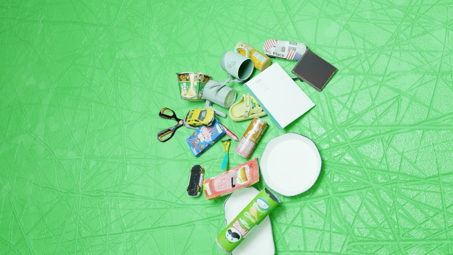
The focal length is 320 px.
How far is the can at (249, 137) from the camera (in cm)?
114.6
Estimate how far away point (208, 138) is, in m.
1.228
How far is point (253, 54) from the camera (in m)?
1.191
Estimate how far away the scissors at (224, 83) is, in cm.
121.6
